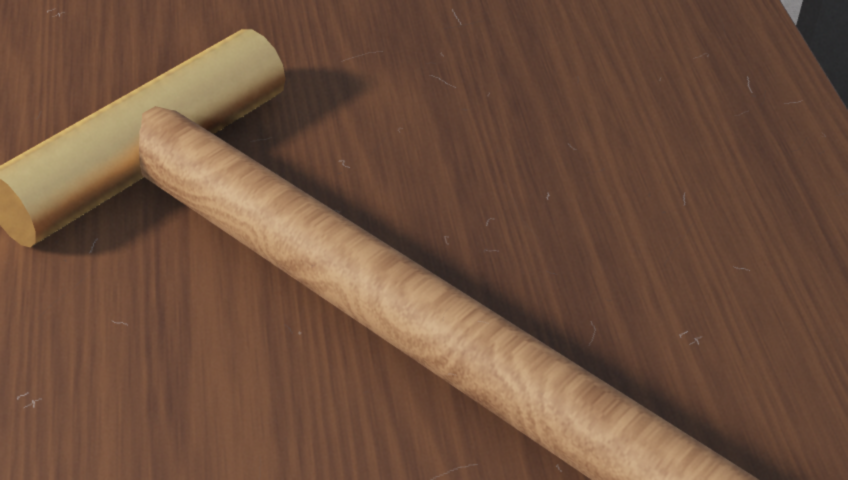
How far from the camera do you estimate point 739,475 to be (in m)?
0.351

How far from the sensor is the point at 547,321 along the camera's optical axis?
1.385ft

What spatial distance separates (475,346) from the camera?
0.382 meters

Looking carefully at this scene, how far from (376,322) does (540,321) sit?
0.181 ft

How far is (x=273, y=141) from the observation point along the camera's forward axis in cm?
48.1

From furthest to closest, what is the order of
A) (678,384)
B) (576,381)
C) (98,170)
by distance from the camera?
1. (98,170)
2. (678,384)
3. (576,381)

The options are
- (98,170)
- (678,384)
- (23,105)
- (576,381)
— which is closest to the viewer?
(576,381)

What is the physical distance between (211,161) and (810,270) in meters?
0.198

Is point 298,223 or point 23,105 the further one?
point 23,105

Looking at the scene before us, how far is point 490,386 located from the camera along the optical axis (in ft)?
1.241

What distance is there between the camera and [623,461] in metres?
0.358

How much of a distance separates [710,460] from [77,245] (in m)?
0.213

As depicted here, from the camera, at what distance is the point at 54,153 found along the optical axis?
0.432m

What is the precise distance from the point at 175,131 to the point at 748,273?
0.192 meters

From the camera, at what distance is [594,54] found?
0.527 metres

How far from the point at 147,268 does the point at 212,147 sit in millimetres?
44

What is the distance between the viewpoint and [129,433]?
1.261ft

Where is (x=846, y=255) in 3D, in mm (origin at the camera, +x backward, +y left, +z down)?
(-449, -140, 5)

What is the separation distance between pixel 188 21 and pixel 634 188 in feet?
0.623

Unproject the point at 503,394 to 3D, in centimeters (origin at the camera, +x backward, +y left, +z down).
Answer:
(-37.6, -2.2, 4.3)

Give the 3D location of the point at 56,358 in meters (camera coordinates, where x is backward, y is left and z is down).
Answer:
(-0.404, 0.109, 0.035)

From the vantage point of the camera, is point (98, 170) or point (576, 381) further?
point (98, 170)
